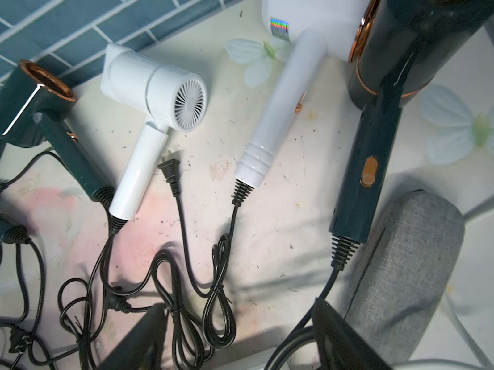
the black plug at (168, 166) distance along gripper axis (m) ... 0.202
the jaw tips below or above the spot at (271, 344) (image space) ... above
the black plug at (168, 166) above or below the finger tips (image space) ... above
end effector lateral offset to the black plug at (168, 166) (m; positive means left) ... +0.089
